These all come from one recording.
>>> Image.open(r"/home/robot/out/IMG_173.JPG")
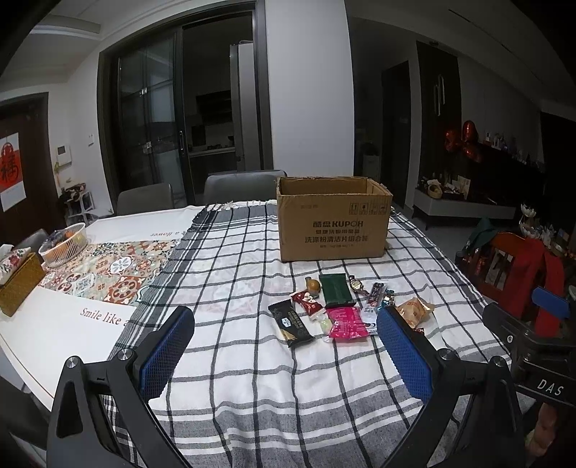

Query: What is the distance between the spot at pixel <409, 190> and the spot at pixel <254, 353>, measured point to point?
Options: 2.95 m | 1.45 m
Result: 2.95 m
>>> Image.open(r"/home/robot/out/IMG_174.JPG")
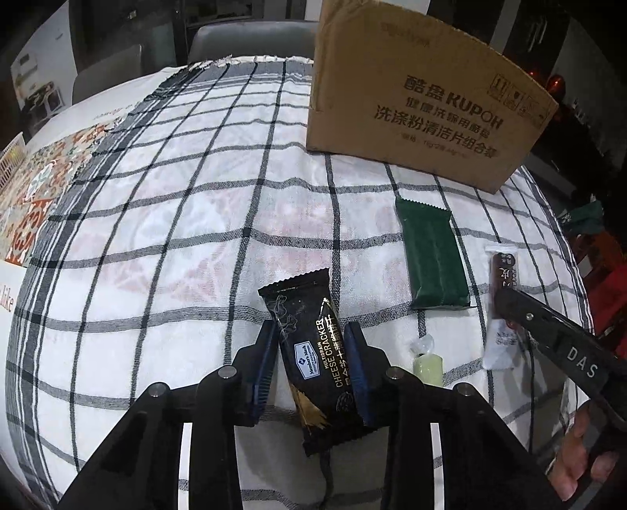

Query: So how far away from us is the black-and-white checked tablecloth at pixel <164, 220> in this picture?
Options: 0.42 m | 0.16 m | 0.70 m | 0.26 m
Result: 0.16 m
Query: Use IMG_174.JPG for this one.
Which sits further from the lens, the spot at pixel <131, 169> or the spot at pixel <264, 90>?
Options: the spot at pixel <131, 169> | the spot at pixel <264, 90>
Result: the spot at pixel <264, 90>
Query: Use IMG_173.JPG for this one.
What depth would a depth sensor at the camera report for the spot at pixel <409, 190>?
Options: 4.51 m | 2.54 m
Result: 2.54 m
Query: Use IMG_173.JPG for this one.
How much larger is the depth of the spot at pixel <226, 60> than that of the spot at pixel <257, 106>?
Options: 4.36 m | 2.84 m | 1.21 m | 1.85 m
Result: 1.21 m
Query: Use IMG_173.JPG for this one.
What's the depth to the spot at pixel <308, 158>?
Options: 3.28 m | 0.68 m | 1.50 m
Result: 1.50 m
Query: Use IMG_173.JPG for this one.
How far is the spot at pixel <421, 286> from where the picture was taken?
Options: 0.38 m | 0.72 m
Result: 0.38 m
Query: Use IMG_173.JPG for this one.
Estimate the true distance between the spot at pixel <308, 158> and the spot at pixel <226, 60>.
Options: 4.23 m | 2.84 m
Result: 2.84 m
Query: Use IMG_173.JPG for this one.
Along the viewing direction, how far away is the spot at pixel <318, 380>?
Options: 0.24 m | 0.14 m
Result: 0.24 m
